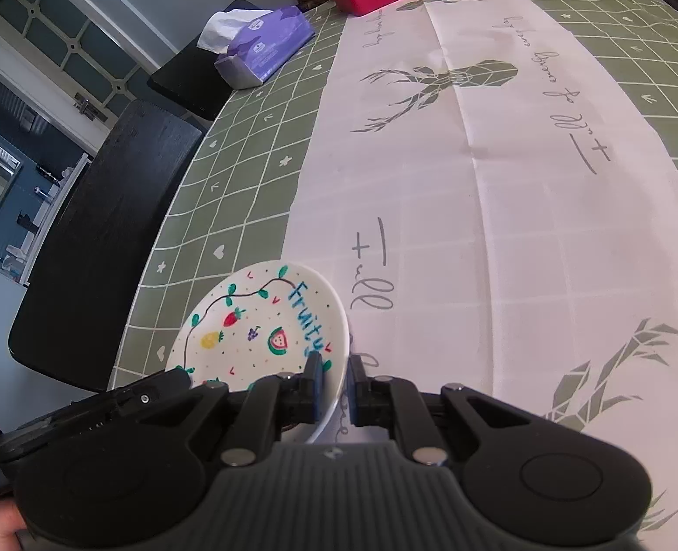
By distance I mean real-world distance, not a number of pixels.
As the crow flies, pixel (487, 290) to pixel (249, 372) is 138 mm.
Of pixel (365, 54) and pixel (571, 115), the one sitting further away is pixel (365, 54).
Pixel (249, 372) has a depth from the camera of 177 mm.
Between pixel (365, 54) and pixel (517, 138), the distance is 251 mm.
